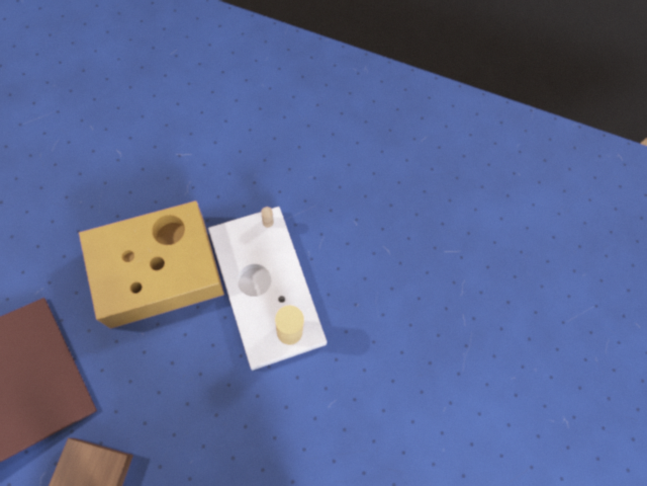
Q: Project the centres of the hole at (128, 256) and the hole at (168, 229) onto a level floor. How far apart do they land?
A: 3.8 centimeters
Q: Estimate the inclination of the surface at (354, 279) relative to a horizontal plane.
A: 0 degrees
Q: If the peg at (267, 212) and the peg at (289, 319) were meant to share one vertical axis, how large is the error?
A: 9.8 centimeters
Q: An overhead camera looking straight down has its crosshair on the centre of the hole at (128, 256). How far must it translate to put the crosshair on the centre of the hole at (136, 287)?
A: 2.7 centimeters
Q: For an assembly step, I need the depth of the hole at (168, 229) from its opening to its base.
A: 1.8 centimeters
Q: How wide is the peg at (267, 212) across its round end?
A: 1.0 centimeters
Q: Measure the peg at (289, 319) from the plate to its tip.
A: 4.9 centimeters
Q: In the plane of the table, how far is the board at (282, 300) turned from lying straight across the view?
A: 71 degrees
